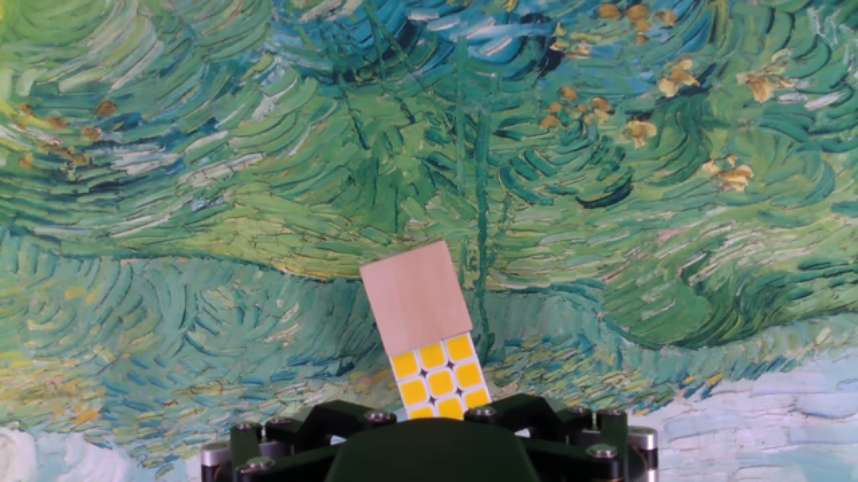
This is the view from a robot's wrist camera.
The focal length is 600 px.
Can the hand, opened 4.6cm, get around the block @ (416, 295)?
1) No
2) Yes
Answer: 1) No
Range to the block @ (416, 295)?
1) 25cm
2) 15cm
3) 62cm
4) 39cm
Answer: 4) 39cm
